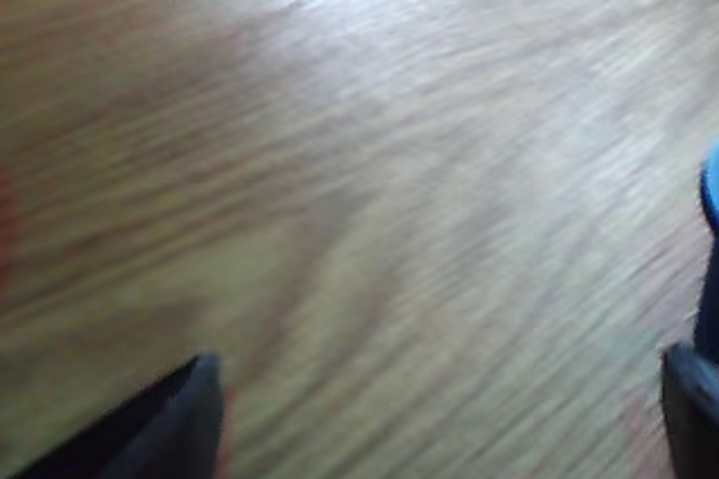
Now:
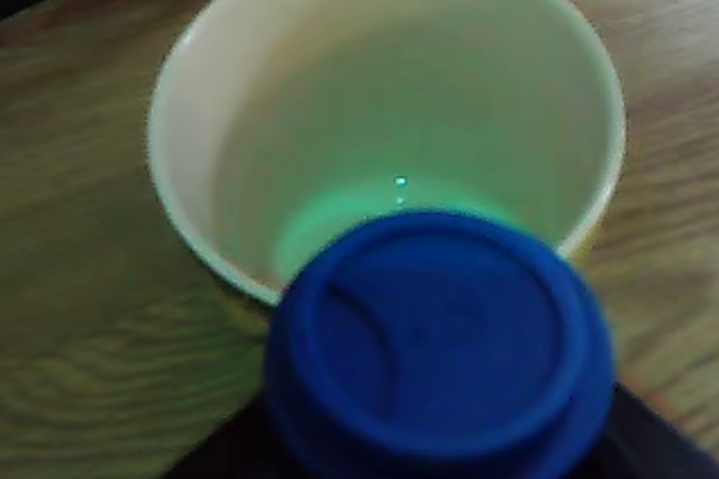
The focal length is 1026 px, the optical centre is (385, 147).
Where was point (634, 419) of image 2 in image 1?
on the gripper
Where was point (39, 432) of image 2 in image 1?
out of view
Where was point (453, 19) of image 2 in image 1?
out of view
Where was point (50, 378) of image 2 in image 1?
out of view
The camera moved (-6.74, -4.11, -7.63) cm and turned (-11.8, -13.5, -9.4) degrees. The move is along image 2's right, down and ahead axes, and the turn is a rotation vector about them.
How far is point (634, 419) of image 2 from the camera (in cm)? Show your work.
Match in image 1: it moves with the camera, so can't triangulate
Estimated depth ≈ 10.7 cm
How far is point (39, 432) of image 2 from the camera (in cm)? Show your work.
Match in image 1: out of view, so can't triangulate
Estimated depth ≈ 22.8 cm
